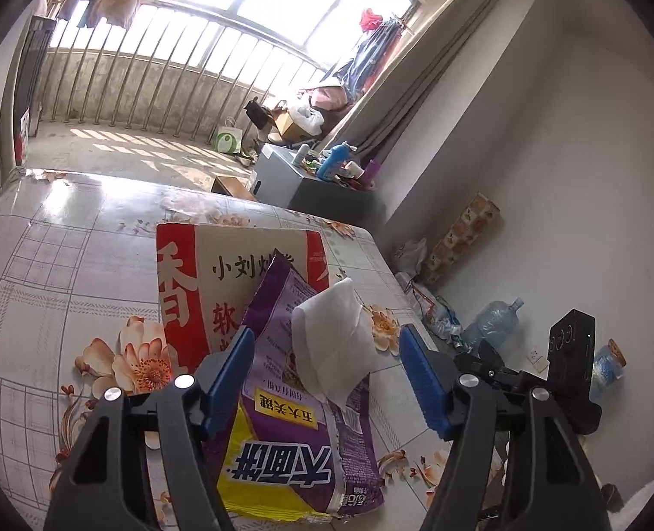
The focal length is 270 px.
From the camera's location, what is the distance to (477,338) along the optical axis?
1.413 meters

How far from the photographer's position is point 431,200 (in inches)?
62.46

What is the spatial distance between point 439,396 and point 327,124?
5.858 feet

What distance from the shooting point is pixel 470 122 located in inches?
47.75

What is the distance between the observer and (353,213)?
1.474 m

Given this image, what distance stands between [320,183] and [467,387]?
3.713 feet

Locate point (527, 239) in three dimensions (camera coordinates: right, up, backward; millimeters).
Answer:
(1341, 168, -1388)

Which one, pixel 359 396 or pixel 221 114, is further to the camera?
pixel 221 114

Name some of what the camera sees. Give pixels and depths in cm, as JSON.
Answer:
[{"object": "folded white tissue", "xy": [335, 342], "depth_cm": 24.3}, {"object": "flat red-and-cream paper bag", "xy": [183, 300], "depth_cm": 16.2}, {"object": "crinkled purple snack bag", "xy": [292, 441], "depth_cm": 14.5}]

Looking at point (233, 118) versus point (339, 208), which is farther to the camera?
point (233, 118)

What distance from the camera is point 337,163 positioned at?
1.114 meters

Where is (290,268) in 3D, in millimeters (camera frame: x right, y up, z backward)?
(-31, -3, -229)

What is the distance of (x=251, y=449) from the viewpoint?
4.86 inches

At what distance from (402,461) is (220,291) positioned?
257 mm

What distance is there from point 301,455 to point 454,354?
1541 millimetres

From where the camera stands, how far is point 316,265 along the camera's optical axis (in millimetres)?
269

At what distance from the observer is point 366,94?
1.263 m

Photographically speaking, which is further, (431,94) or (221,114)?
(221,114)
